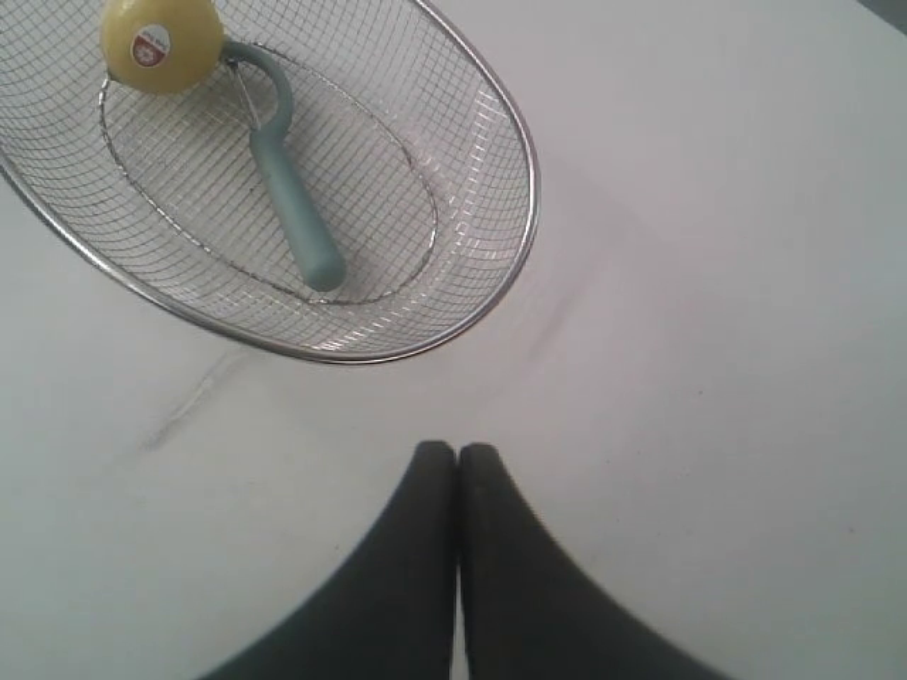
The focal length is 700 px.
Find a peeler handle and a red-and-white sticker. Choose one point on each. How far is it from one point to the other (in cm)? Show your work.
Peeler handle: at (319, 261), depth ≈ 37.5 cm
Red-and-white sticker: at (152, 41), depth ≈ 36.7 cm
Gap in the image plane ≈ 14.1 cm
Depth gap = 37.5 - 36.7 = 0.8 cm
Distance = √(gap in the image plane² + depth gap²) = √(14.1² + 0.8²) = 14.1 cm
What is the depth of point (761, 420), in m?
0.416
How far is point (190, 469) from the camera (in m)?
0.367
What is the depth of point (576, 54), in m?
0.469
